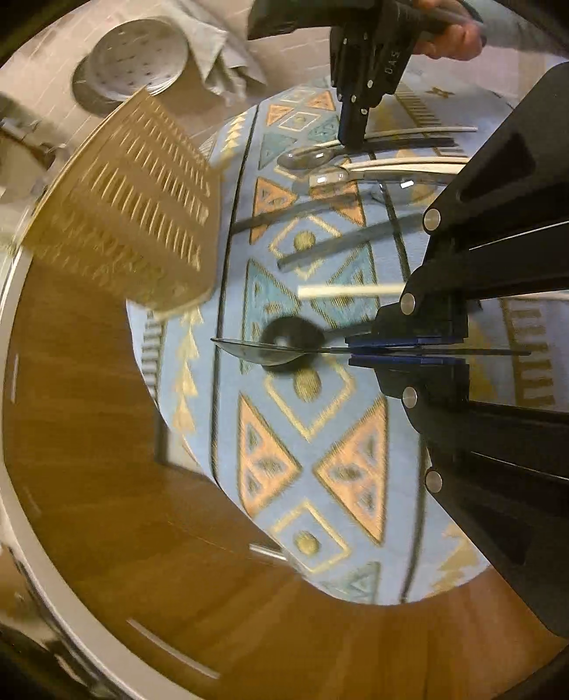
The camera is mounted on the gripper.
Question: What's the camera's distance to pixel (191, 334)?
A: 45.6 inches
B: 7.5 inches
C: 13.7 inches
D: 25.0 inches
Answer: B: 7.5 inches

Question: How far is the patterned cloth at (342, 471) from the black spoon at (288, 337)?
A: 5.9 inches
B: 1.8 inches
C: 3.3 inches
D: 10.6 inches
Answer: C: 3.3 inches

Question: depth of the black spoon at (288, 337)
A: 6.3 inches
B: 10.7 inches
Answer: A: 6.3 inches

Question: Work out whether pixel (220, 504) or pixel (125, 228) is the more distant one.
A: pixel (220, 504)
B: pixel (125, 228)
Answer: A: pixel (220, 504)

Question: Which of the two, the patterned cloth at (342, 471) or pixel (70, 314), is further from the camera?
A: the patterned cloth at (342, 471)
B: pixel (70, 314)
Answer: B: pixel (70, 314)

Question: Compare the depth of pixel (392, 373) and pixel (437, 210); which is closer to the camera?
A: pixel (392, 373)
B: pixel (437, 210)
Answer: B: pixel (437, 210)

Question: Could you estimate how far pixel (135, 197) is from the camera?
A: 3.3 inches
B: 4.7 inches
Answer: B: 4.7 inches

